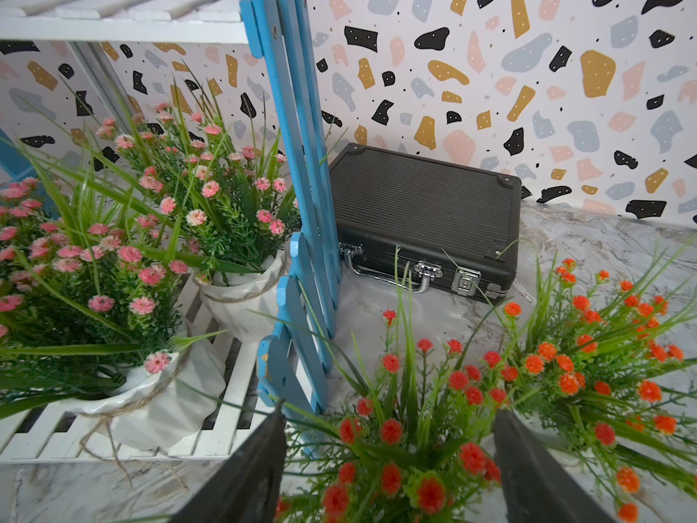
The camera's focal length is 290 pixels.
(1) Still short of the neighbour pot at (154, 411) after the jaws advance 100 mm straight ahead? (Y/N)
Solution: N
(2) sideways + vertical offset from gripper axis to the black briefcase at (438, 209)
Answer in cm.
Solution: right by 6.2, down by 3.3
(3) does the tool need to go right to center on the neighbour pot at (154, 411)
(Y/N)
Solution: N
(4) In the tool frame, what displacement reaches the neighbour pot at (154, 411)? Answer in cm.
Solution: left by 17.4, down by 10.0, forward by 8.1
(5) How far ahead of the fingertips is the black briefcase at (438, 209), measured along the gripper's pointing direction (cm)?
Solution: 32.0
